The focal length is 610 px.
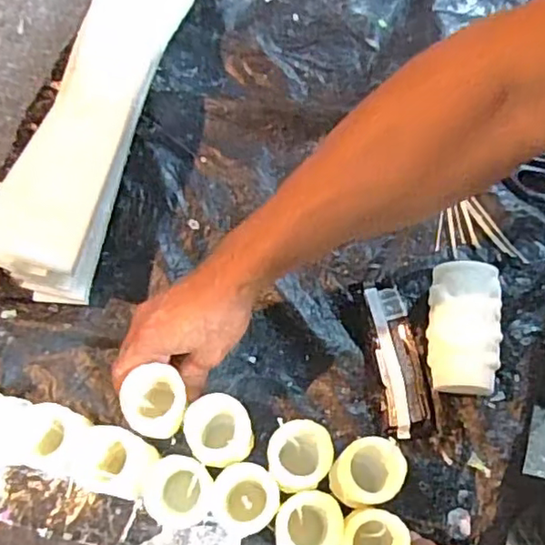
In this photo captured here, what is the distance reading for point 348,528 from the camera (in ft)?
1.51

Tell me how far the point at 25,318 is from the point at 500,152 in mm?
478

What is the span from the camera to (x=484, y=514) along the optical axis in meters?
0.55

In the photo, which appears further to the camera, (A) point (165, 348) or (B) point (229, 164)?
(B) point (229, 164)

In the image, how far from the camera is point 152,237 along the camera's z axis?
0.66 m

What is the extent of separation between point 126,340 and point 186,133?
286 millimetres

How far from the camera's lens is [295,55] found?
73.0cm

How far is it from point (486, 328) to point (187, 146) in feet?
1.24

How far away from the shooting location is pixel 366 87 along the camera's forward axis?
717 mm

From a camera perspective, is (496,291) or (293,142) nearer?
(496,291)

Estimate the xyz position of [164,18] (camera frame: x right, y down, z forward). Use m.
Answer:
(-0.113, -0.266, 0.673)

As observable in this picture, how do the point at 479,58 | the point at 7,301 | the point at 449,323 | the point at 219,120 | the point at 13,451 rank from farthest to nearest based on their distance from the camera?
the point at 219,120 → the point at 7,301 → the point at 449,323 → the point at 13,451 → the point at 479,58

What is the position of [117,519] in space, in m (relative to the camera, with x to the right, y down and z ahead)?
(-0.145, 0.232, 0.559)

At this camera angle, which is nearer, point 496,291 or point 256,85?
point 496,291

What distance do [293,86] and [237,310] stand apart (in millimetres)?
342

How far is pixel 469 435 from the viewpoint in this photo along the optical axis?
577 millimetres

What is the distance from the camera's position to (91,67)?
2.104 ft

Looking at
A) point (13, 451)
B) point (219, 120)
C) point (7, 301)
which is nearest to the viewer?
point (13, 451)

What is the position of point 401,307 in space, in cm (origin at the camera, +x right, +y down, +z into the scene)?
(13.1, 3.6, 61.1)

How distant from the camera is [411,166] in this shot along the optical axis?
0.40m

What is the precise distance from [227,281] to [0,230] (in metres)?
0.23

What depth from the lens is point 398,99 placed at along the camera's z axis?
1.254ft

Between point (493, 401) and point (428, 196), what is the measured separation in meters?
0.28
